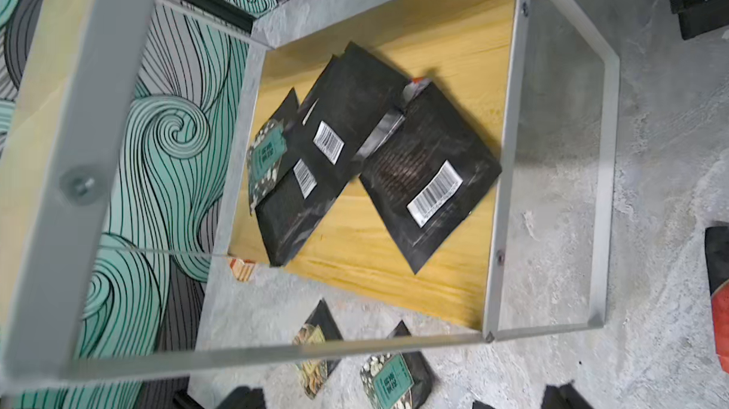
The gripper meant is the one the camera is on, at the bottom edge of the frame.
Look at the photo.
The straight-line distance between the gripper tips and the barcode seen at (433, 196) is 0.140m.
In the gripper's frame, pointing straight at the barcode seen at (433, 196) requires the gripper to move down.
